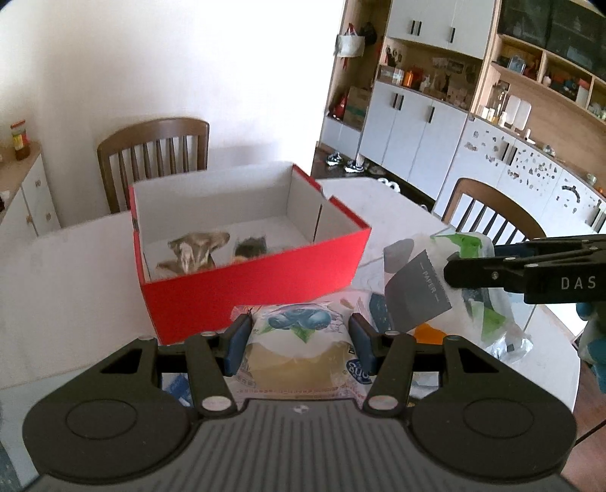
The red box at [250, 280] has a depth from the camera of 29 cm.
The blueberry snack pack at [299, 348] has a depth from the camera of 12 cm.
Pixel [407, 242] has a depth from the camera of 20 cm.
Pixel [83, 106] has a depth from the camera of 69 cm.
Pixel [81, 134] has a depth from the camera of 75 cm.
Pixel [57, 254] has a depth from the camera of 36 cm.
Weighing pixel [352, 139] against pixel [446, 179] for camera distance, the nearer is pixel [446, 179].
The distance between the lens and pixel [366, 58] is 249 cm.
